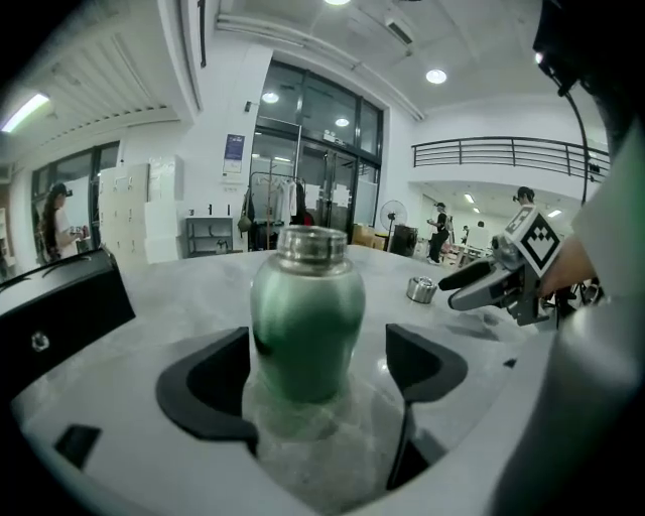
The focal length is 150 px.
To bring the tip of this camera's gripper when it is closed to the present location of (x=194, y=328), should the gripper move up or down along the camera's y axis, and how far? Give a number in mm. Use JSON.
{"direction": "down", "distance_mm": 31}

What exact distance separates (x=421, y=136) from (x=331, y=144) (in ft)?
12.301

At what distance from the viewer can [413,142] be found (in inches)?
174.14

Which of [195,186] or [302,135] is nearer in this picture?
[195,186]

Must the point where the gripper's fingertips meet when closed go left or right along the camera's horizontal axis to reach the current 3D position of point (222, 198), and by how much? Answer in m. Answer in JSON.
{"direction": "left", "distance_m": 1.702}

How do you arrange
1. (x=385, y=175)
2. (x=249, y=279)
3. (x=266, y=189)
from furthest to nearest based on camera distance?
(x=385, y=175) → (x=266, y=189) → (x=249, y=279)

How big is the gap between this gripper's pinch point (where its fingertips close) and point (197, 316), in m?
0.170

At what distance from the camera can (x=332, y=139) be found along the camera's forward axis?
126.39 inches

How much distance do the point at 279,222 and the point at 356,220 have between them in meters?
2.378

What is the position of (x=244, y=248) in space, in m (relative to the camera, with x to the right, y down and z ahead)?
(-1.462, -0.104, 2.728)

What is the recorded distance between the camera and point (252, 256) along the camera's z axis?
404 millimetres

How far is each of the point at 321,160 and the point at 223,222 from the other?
2602 mm

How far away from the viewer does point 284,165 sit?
9.679 feet

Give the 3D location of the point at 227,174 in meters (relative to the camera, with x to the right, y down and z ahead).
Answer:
(-1.605, -1.352, 2.203)

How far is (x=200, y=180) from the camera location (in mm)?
1997

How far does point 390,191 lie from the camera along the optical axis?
172.84 inches

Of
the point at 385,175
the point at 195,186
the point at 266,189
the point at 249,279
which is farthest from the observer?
the point at 385,175

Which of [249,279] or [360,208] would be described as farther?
[360,208]

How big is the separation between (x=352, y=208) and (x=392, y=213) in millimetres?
1114

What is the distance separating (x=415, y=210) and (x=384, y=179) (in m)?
2.167

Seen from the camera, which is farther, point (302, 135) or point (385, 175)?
point (385, 175)

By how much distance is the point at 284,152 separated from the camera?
2871 millimetres

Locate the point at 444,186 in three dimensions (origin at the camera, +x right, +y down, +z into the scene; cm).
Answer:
(421.5, -229.0, 413.9)

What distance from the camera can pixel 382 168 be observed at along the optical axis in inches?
169.19

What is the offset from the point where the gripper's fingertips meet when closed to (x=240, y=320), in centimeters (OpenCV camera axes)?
(-10.5, 2.8, 5.3)

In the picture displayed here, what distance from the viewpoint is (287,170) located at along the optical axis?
9.889ft

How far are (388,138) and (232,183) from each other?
183.64 inches
